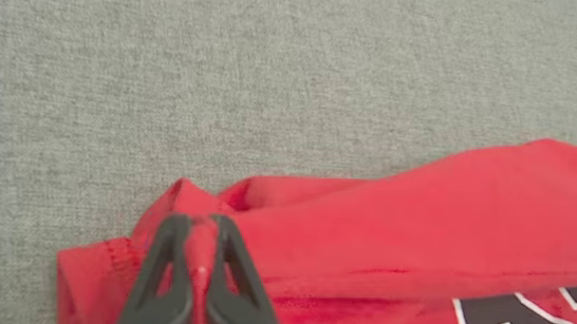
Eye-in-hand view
greater camera distance (the spot at 73,150, the spot at 560,191) ... The spot at 560,191
the spot at 3,303 depth ... 0.12 m
the spot at 484,302/the spot at 29,65 closer to camera ... The spot at 29,65
depth at the spot at 377,129 ... 0.21 m
the spot at 448,175 camera distance ... 0.19 m
